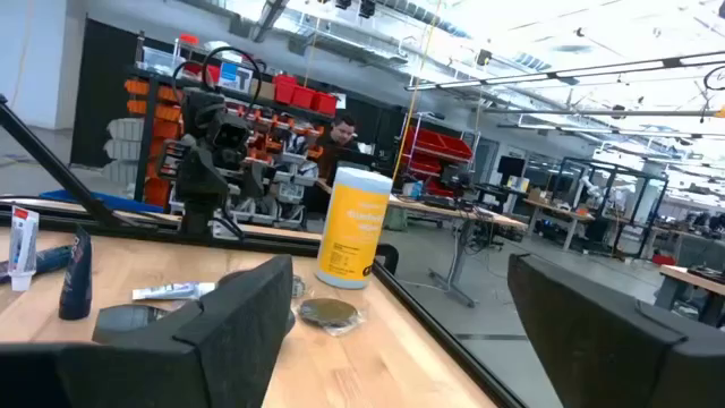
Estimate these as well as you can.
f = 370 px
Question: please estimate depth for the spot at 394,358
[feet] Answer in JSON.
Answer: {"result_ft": 1.6}

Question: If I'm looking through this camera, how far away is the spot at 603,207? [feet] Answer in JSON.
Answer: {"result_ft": 17.8}

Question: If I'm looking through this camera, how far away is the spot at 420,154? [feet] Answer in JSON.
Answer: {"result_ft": 17.8}

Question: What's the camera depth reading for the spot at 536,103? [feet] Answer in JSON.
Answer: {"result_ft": 18.8}

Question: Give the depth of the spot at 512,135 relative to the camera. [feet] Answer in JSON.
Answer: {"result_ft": 19.3}

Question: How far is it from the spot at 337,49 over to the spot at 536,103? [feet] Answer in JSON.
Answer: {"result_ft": 10.5}

